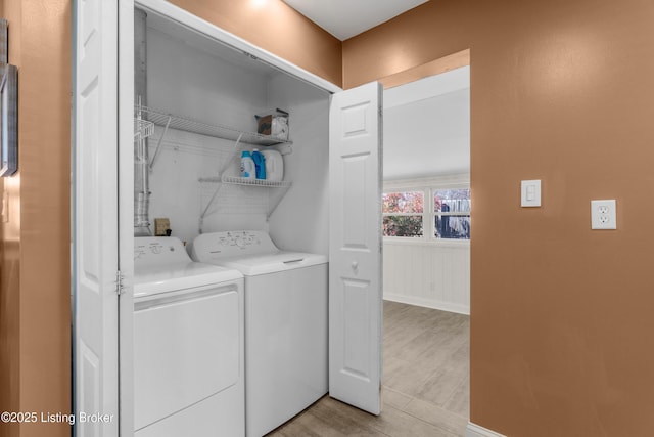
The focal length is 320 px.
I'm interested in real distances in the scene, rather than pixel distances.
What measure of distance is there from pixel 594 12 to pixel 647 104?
49cm

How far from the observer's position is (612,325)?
1411 mm

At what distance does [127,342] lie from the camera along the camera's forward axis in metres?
0.97

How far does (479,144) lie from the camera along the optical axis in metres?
1.80

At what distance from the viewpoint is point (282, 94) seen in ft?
8.93

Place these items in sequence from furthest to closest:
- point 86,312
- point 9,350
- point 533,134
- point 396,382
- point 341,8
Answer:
point 396,382, point 341,8, point 533,134, point 9,350, point 86,312

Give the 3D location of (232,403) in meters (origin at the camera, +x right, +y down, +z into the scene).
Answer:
(-0.51, 1.00, 1.73)

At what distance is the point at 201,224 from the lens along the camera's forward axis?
7.76ft

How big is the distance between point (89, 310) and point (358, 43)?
2.25 meters

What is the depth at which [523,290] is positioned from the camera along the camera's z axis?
5.40ft

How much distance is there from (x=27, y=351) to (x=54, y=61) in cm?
111

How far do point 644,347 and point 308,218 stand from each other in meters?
1.98

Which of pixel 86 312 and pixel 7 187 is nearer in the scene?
pixel 86 312

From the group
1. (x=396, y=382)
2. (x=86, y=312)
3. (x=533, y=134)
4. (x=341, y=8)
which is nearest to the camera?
(x=86, y=312)

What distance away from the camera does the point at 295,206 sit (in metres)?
2.63

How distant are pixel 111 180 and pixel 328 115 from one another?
1737 mm

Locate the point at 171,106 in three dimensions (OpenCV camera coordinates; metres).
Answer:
(-1.08, -0.77, 2.22)

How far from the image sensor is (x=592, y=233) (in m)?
1.46

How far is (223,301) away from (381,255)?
1041 millimetres

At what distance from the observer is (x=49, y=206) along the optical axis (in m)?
1.23

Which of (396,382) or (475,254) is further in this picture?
(396,382)

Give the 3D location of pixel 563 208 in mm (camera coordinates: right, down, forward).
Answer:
(1133, -49, 1536)

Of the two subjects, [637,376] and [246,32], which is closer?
[637,376]
